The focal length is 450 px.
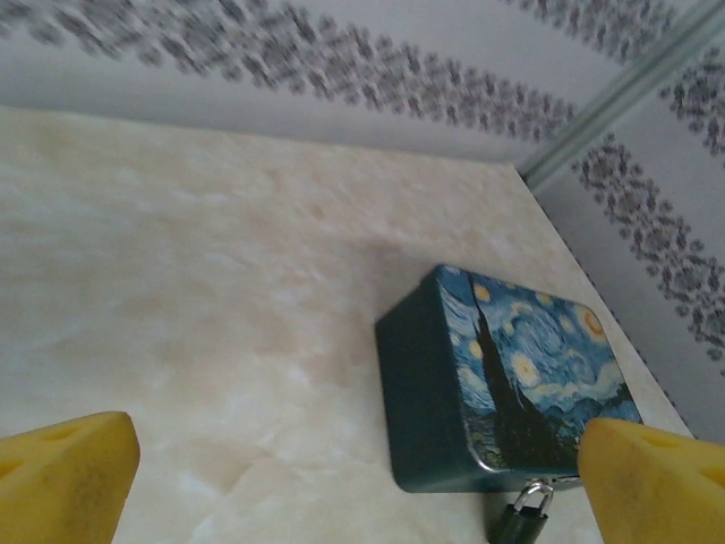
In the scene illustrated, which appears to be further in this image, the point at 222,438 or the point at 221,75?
the point at 221,75

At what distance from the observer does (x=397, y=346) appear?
0.301 metres

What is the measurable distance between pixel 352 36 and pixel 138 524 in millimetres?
358

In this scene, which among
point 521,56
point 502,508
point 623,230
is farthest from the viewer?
point 623,230

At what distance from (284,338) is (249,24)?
223 millimetres

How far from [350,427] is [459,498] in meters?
0.089

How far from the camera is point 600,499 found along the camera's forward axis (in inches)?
3.43

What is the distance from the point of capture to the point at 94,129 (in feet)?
0.982

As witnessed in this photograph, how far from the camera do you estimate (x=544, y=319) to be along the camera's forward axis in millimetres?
318

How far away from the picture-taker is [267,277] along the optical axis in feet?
1.013

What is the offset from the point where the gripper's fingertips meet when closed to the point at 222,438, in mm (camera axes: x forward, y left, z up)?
(144, 72, -52)

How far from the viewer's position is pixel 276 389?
0.268 metres

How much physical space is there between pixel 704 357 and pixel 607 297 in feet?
0.422

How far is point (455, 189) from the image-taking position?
1.673 ft

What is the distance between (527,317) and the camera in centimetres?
30.8

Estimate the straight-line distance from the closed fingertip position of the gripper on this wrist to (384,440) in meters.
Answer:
0.207

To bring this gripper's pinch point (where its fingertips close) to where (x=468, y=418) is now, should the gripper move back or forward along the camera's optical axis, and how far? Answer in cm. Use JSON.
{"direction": "forward", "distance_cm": 13.8}

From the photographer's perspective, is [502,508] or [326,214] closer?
[502,508]

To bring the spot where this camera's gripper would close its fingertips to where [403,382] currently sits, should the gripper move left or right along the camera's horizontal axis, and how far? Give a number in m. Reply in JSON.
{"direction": "right", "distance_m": 0.031}

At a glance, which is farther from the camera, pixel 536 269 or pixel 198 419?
pixel 536 269

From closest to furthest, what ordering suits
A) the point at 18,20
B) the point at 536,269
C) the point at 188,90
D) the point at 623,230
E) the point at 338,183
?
the point at 18,20
the point at 188,90
the point at 338,183
the point at 536,269
the point at 623,230

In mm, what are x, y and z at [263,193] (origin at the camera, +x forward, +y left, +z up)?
(350, 72, 65)

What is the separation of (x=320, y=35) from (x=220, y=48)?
0.078m

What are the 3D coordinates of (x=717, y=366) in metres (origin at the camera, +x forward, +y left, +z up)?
(0.527, -0.434, -0.109)

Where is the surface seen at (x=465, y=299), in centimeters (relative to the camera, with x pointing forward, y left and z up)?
(28.3, -7.0, -1.5)

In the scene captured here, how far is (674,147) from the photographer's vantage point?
54.4 centimetres

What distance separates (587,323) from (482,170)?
0.284 meters
